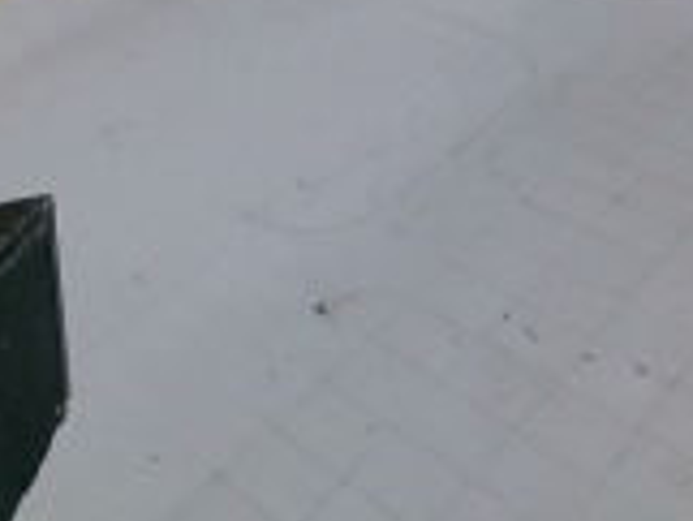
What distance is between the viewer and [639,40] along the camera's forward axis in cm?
38.3

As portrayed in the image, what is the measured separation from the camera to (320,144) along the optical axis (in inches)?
13.03

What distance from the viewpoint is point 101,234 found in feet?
0.969

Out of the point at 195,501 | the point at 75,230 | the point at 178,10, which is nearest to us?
the point at 195,501

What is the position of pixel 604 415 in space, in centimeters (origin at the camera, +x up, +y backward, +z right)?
(-3.9, -24.4, 6.6)

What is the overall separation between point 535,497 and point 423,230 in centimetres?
9.9

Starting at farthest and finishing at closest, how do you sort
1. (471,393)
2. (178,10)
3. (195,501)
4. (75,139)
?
(178,10), (75,139), (471,393), (195,501)

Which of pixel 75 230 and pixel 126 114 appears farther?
pixel 126 114

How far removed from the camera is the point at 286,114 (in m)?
0.345

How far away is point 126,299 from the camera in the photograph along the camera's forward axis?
27.5cm

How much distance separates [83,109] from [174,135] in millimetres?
41

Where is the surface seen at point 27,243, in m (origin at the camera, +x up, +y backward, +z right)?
(0.002, -0.091, -0.031)

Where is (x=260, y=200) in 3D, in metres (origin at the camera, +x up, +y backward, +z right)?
(0.020, -0.308, -0.029)

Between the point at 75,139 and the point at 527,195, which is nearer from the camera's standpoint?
the point at 527,195

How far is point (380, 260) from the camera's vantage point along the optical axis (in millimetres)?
286

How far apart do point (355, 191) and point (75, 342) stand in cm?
10.3

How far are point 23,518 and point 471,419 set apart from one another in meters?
0.112

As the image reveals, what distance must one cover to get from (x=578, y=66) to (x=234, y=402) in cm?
20.6

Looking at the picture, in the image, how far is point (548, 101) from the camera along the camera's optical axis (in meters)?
0.350

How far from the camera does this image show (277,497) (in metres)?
0.226

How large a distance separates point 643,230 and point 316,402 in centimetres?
12.2

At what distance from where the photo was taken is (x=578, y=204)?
30.5 cm

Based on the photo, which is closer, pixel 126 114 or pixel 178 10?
pixel 126 114
